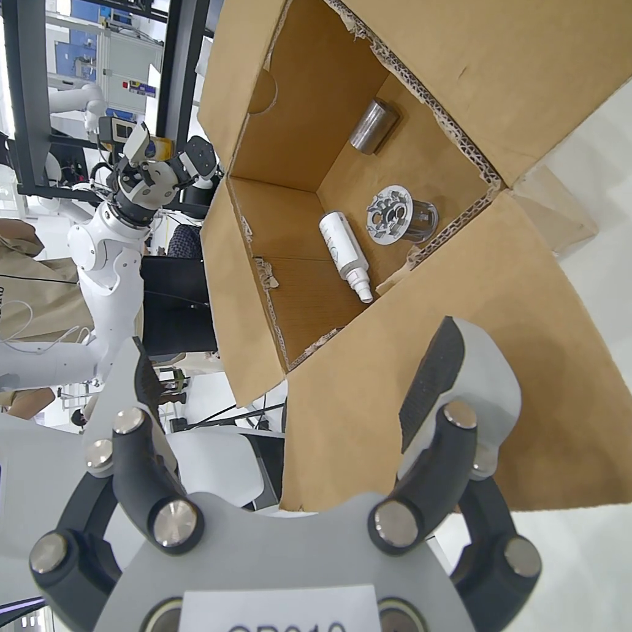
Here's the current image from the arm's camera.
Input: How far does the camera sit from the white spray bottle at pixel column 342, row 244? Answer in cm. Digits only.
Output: 34.7
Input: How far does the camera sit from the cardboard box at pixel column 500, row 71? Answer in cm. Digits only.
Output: 12.0
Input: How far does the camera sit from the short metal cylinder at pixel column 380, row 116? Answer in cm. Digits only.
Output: 31.1
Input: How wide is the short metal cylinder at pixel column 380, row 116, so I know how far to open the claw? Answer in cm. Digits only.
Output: 3.6
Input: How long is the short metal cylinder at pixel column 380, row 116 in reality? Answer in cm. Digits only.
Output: 5.5
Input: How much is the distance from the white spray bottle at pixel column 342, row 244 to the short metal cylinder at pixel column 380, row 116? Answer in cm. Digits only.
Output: 14.6
